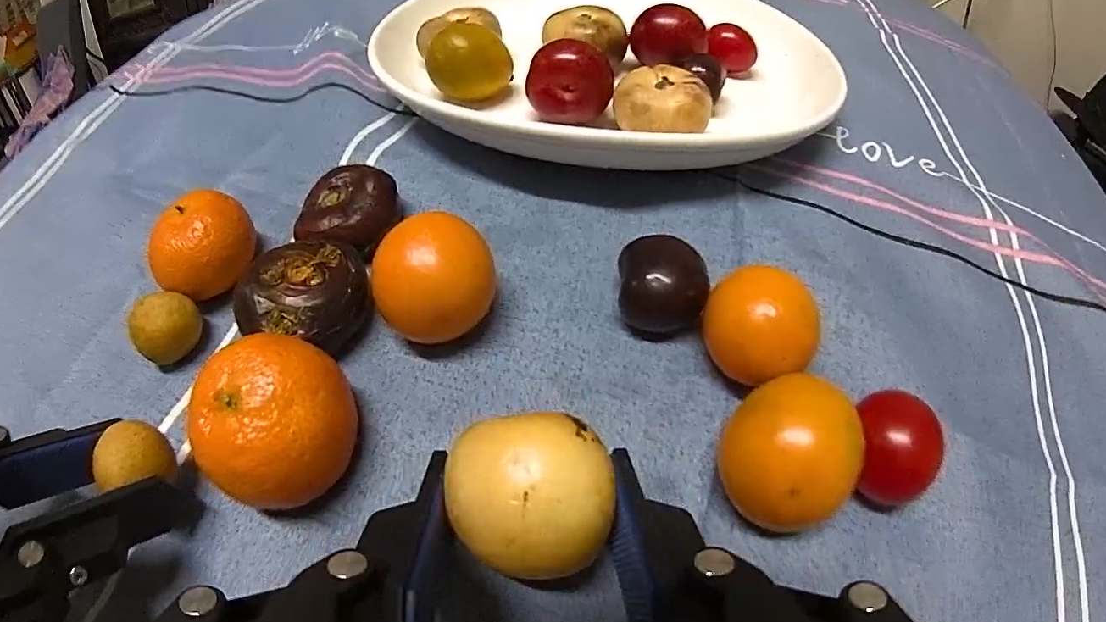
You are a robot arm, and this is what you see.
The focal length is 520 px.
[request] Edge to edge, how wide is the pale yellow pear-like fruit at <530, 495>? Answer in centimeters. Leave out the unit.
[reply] 3.5
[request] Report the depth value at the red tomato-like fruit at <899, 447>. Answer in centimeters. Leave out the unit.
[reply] 10.8
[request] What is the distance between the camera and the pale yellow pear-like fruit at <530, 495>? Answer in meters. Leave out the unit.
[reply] 0.094
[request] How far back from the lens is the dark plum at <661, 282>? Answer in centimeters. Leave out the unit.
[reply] 14.8
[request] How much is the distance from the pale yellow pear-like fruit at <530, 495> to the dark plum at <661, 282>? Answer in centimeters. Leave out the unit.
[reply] 8.0
